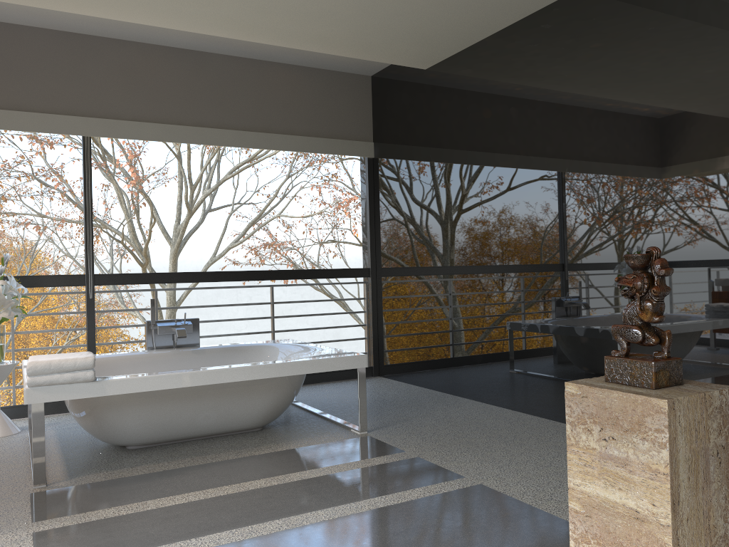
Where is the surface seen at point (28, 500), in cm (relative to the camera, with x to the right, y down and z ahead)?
(-158, 110, 297)

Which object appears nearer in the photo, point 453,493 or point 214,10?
point 453,493

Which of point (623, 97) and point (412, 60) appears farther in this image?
point (412, 60)

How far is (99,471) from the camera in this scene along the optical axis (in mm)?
3390

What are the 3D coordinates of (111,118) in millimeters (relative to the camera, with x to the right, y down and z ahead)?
(-2055, -1206, 5125)

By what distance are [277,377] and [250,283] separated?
3383mm

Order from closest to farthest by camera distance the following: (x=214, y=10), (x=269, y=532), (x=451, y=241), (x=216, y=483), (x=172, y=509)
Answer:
(x=269, y=532) → (x=172, y=509) → (x=216, y=483) → (x=214, y=10) → (x=451, y=241)

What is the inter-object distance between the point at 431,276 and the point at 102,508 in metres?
3.31

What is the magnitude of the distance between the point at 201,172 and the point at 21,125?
12.7m

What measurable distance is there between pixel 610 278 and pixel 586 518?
7.66 ft

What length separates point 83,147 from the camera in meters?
5.03

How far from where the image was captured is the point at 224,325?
7.13 meters

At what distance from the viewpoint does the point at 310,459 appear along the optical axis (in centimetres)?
350

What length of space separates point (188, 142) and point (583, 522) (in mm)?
4581

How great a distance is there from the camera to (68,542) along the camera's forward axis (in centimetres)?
248

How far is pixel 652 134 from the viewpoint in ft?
11.6

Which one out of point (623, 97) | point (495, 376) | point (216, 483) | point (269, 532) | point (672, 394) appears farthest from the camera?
point (495, 376)

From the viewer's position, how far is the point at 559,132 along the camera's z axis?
4.16 meters

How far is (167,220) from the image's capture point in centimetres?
696

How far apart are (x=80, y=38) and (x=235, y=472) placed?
12.2ft

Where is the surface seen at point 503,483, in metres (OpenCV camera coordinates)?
(0.67, 1.04, 3.02)

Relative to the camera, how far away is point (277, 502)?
112 inches
